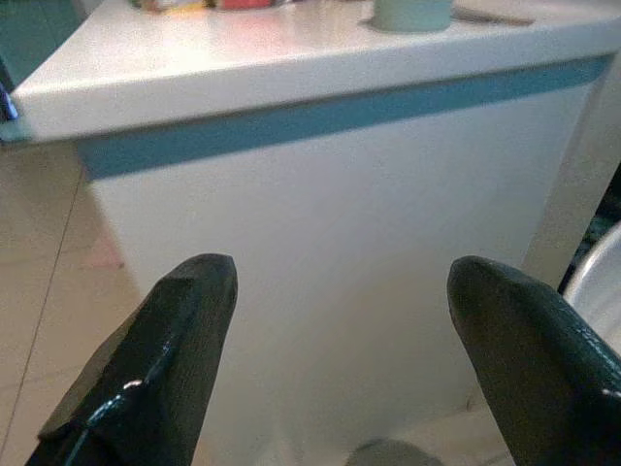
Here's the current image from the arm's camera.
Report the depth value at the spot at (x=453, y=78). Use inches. 15.5 in
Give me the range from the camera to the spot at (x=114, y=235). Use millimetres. 368 mm
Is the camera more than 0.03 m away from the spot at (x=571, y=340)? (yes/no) Yes
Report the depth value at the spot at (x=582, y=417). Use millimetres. 59 mm
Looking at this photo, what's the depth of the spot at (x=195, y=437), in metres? 0.074 m
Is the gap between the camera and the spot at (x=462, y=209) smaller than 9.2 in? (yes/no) No
